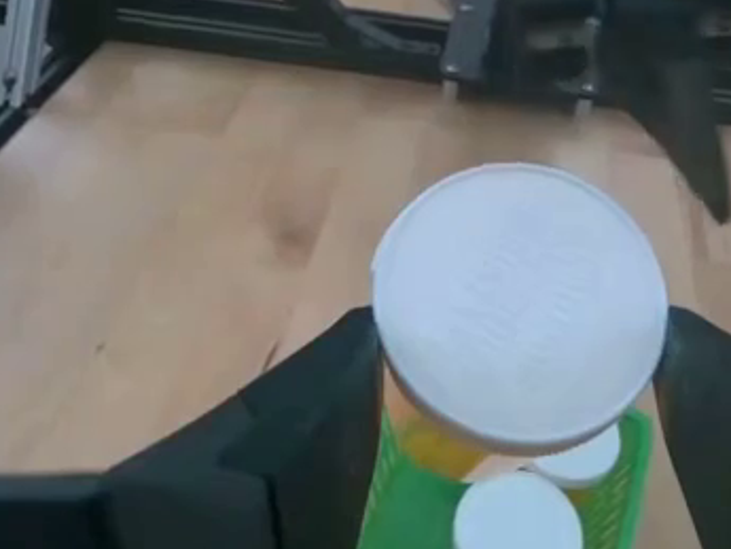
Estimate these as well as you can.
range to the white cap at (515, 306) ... 10.1 centimeters
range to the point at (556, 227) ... 10.6 centimeters
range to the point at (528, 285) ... 10.2 centimeters
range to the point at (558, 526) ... 24.0 centimeters
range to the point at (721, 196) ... 22.6 centimeters
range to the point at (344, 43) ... 55.8 centimeters
